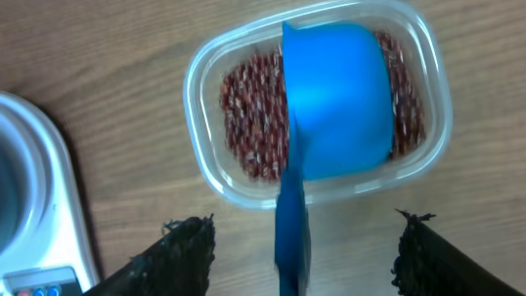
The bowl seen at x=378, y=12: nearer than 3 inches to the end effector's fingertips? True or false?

false

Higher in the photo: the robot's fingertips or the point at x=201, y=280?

The robot's fingertips are higher in the photo.

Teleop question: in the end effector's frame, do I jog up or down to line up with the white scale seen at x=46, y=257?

Go down.

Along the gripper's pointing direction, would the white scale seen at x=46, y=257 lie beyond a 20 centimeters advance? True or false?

false

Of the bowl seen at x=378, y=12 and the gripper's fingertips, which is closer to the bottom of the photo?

The gripper's fingertips are nearer the bottom of the photo than the bowl seen at x=378, y=12.

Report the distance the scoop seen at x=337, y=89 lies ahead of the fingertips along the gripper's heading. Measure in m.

Approx. 0.062 meters.

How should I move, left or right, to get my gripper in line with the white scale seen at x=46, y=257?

The white scale seen at x=46, y=257? left.

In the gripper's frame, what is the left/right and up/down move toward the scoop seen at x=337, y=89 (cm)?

Move 1.2 centimeters right and 2.4 centimeters up.

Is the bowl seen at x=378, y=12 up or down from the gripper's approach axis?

Move the gripper up.

